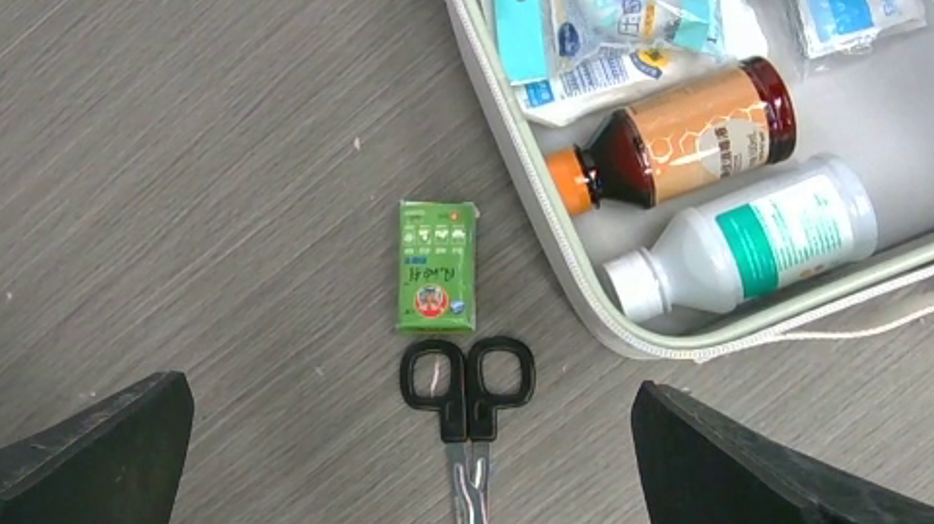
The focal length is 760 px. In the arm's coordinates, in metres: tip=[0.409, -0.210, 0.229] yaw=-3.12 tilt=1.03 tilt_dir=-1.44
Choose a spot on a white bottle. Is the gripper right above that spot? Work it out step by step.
White bottle: pixel (733, 249)
Going straight down, the gripper lands at: (493, 404)
Error right in the picture ≈ 0.096 m
Error up in the picture ≈ 0.058 m
Picture right, in the arm's axes = (cos(yaw), sin(yaw)) = (cos(-3.12), sin(-3.12)) = (-1.000, -0.022)
Picture up, in the arm's axes = (-sin(yaw), cos(yaw)) = (0.022, -1.000)
Move = error right × picture right + error up × picture up = 0.096 × (-1.000, -0.022) + 0.058 × (0.022, -1.000) = (-0.095, -0.060) m
Goal = tip + move = (0.409, -0.210) + (-0.095, -0.060) = (0.314, -0.270) m
Length of the move = √((-0.095)² + (-0.060)²) = 0.112 m
Lined up (within 0.02 m)? 0.112 ≥ 0.02, so no
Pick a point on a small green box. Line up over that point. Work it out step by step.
Small green box: pixel (439, 229)
Going straight down, the gripper lands at: (493, 404)
Error right in the picture ≈ -0.022 m
Error up in the picture ≈ 0.078 m
Picture right, in the arm's axes = (cos(yaw), sin(yaw)) = (cos(-3.12), sin(-3.12)) = (-1.000, -0.022)
Picture up, in the arm's axes = (-sin(yaw), cos(yaw)) = (0.022, -1.000)
Move = error right × picture right + error up × picture up = -0.022 × (-1.000, -0.022) + 0.078 × (0.022, -1.000) = (0.024, -0.078) m
Goal = tip + move = (0.409, -0.210) + (0.024, -0.078) = (0.433, -0.288) m
Length of the move = √(0.024² + (-0.078)²) = 0.082 m
Lined up already (within 0.02 m)? 0.082 ≥ 0.02, so no
